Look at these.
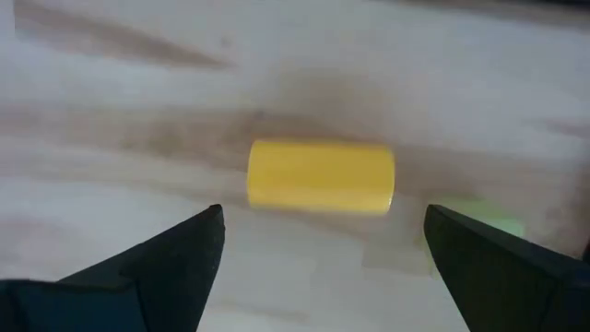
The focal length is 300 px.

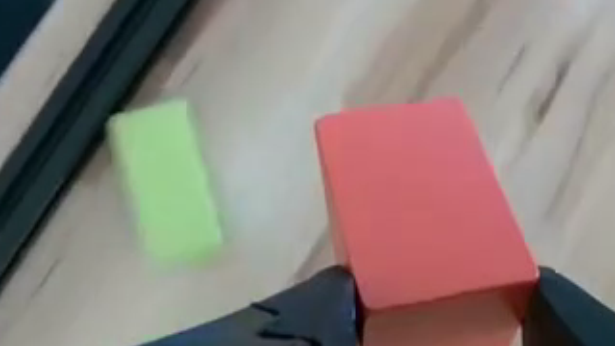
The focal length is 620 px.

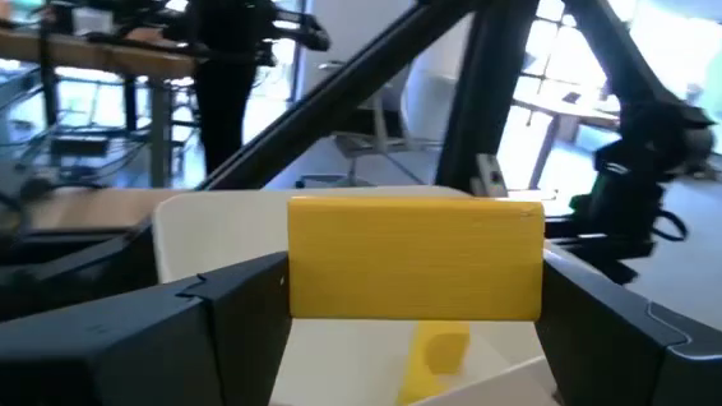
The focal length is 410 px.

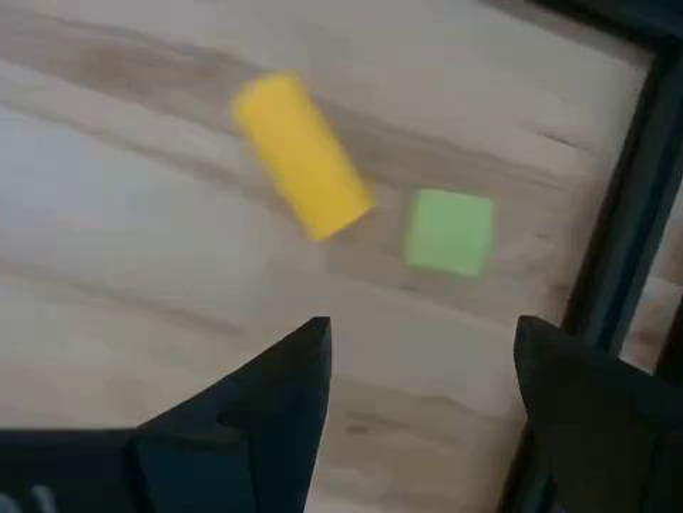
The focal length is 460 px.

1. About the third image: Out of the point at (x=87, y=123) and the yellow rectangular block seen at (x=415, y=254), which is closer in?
yellow rectangular block seen at (x=415, y=254)
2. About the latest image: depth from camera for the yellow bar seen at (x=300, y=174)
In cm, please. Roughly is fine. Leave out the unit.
17
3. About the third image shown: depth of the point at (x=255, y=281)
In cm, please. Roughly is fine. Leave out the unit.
8
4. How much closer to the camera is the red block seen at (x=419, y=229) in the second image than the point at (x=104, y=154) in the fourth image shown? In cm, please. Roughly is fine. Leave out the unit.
9
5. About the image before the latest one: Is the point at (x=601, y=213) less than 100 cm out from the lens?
Yes.
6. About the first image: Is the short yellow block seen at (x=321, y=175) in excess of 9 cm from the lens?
Yes.
